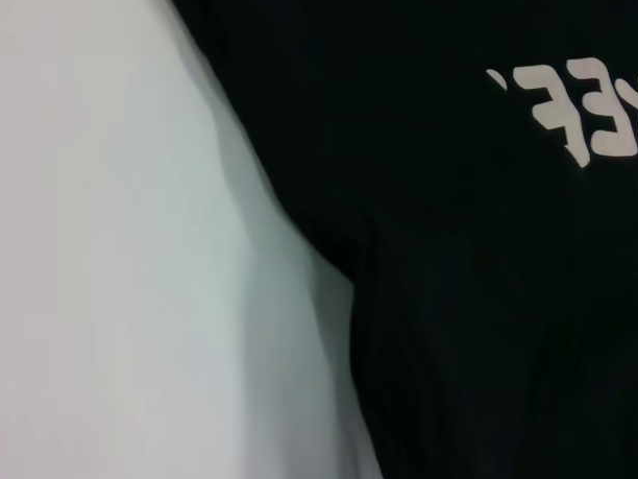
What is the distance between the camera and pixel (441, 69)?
About 10.7 in

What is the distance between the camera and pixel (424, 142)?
About 10.0 in

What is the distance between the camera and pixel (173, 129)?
About 8.4 in

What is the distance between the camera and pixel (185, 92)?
About 8.6 in

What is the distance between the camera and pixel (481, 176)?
About 10.3 in

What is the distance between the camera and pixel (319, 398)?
About 8.4 in

